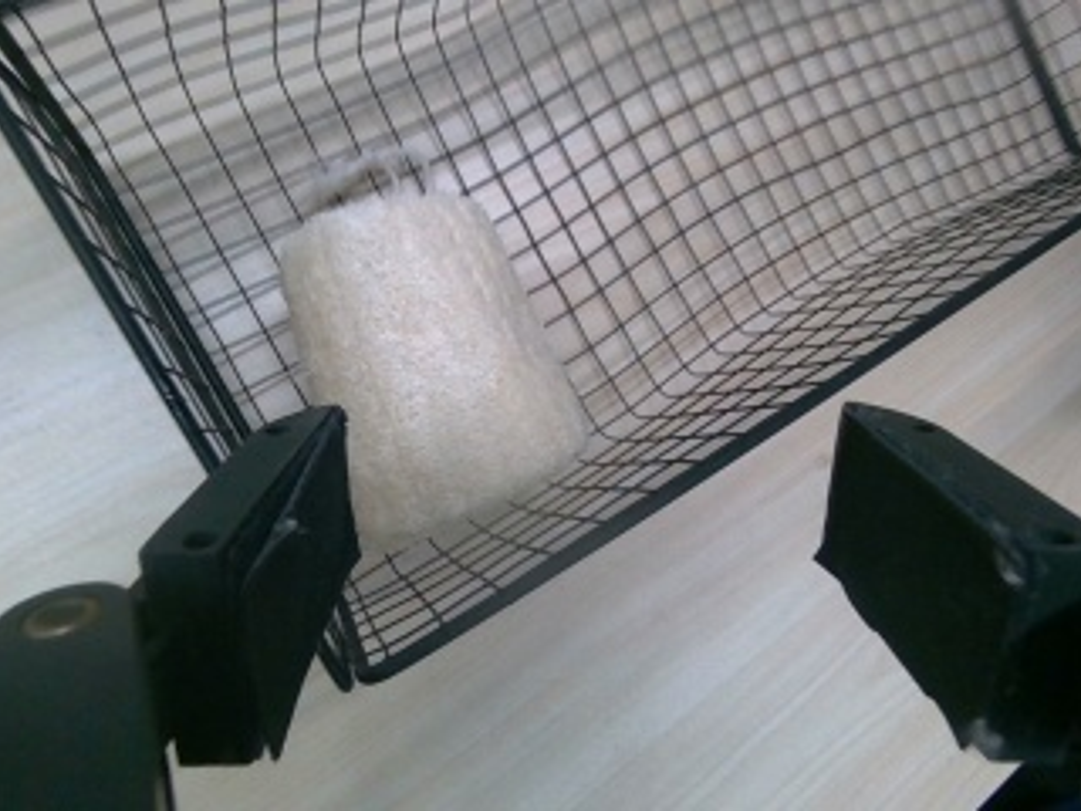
To grasp the pale loofah sponge, what opening width is needed?
The pale loofah sponge measures 2.1 inches across.

How far is the basket from me, looking through this camera?
Along the camera's viewing axis, the basket is 10.7 inches out.

